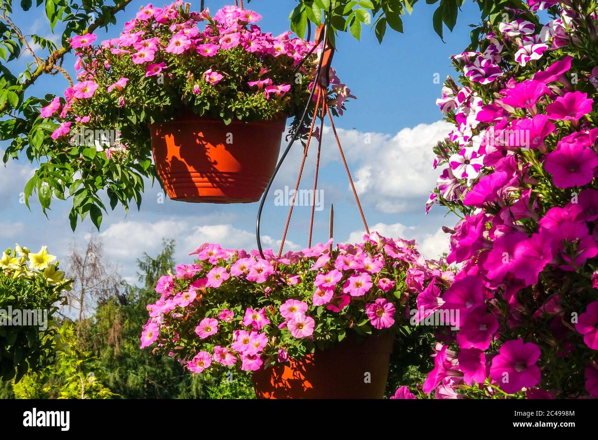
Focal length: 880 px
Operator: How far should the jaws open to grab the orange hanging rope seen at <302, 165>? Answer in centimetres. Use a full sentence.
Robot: The orange hanging rope seen at <302, 165> is approximately 0.5 cm in width.
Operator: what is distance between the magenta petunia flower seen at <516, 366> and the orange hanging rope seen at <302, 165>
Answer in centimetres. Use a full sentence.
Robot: In the real scene, the magenta petunia flower seen at <516, 366> and the orange hanging rope seen at <302, 165> are separated by 56.7 cm, point to point.
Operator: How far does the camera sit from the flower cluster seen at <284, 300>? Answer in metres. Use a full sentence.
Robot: Along the camera's viewing axis, the flower cluster seen at <284, 300> is 1.518 m out.
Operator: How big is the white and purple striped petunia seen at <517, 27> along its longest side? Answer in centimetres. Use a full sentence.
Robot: A ruler laid along the white and purple striped petunia seen at <517, 27> would read about 6.1 cm.
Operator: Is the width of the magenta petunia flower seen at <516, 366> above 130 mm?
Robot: No.
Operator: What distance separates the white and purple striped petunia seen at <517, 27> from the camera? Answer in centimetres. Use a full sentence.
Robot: The camera is separated from the white and purple striped petunia seen at <517, 27> by 144.3 cm.
